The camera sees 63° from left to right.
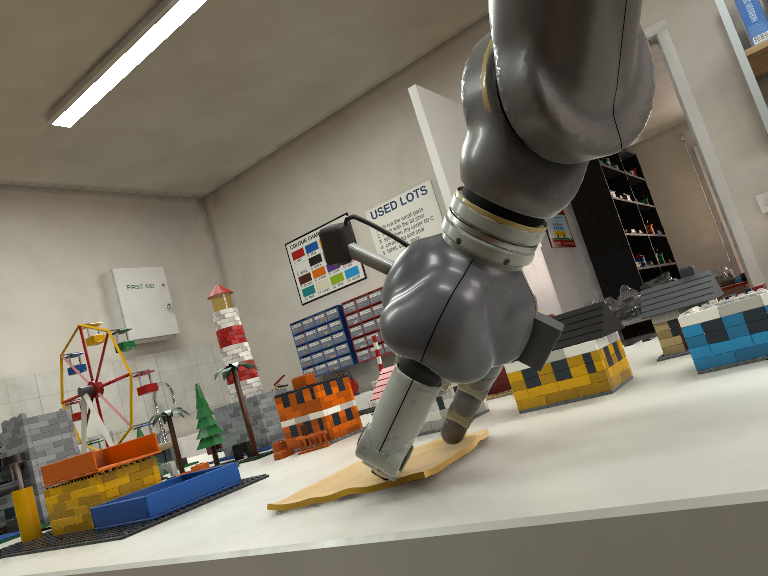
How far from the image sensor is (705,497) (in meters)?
0.23

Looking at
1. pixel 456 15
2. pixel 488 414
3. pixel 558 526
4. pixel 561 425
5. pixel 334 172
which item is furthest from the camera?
pixel 334 172

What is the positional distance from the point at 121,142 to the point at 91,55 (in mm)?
880

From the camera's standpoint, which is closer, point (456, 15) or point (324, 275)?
point (456, 15)

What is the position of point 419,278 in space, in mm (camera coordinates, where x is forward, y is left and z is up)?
(377, -21, 6)

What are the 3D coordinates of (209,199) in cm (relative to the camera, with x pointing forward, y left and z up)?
(468.8, 131.3, 66.6)

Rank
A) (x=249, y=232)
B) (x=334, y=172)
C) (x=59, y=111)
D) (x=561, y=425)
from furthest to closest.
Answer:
(x=249, y=232)
(x=334, y=172)
(x=59, y=111)
(x=561, y=425)

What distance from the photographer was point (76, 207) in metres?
3.90

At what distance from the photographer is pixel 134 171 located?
3.94 m

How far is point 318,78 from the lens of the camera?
346.9 centimetres

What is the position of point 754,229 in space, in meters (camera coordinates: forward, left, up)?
(2.690, -1.599, 0.253)

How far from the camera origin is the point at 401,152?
3.69 meters

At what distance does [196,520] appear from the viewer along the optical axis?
56.6 centimetres

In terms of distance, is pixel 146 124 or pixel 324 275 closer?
pixel 146 124

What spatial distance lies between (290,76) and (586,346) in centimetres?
310.0

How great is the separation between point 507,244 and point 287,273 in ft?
13.09

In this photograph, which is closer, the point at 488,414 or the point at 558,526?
the point at 558,526

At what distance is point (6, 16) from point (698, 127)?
9.402 feet

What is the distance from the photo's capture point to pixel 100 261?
3913mm

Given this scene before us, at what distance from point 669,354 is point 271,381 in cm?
392.4

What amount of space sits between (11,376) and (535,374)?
344.4 centimetres

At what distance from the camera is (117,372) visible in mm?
3761

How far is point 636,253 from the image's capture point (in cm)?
579.1
